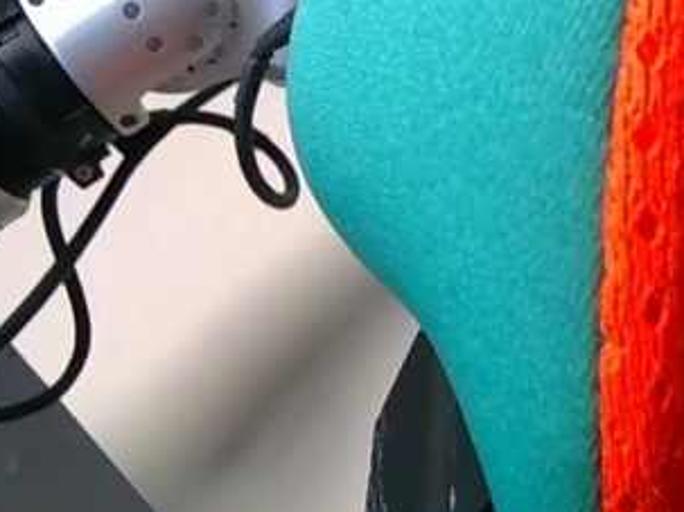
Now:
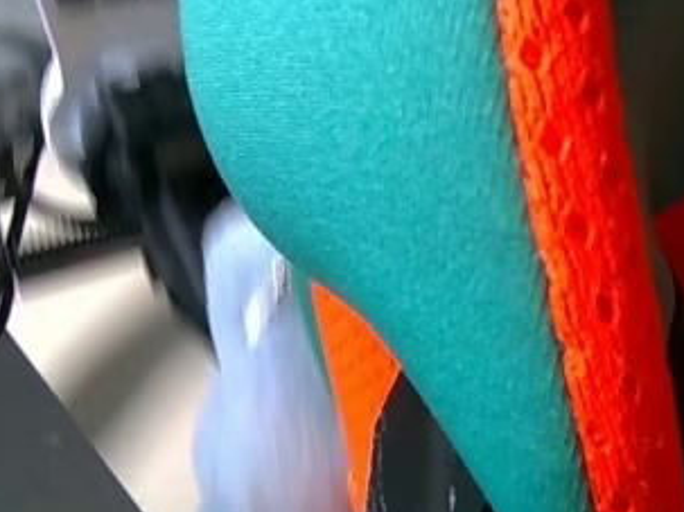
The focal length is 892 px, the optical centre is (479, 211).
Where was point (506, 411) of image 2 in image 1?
moved
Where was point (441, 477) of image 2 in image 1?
on the gripper
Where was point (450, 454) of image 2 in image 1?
on the gripper
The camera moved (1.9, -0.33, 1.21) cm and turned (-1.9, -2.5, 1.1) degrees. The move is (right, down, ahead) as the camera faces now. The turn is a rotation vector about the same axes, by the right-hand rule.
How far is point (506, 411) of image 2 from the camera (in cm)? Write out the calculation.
In image 1: it moved, so can't triangulate
Estimated depth ≈ 7.2 cm
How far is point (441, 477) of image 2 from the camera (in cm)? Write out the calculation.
In image 1: it moves with the camera, so can't triangulate
Estimated depth ≈ 7.8 cm
